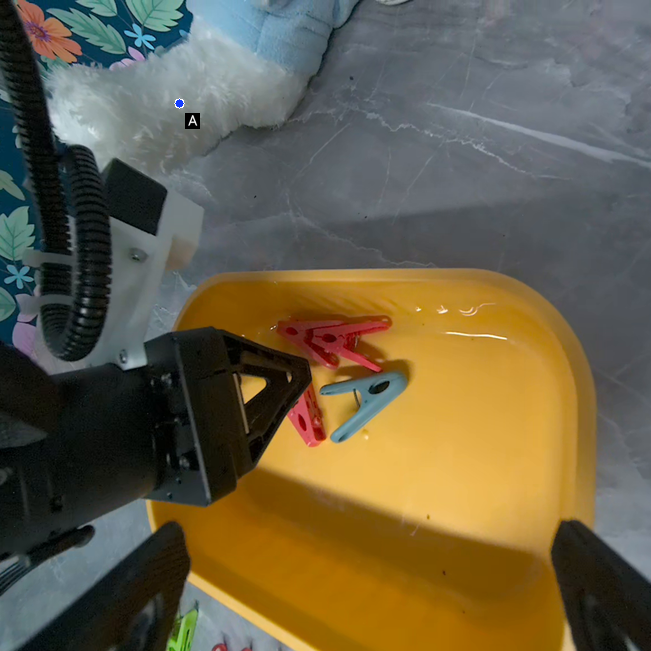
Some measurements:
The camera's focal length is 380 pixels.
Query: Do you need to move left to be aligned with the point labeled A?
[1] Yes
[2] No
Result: [1] Yes
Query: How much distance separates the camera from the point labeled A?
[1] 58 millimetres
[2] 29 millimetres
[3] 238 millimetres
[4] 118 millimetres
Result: [3] 238 millimetres
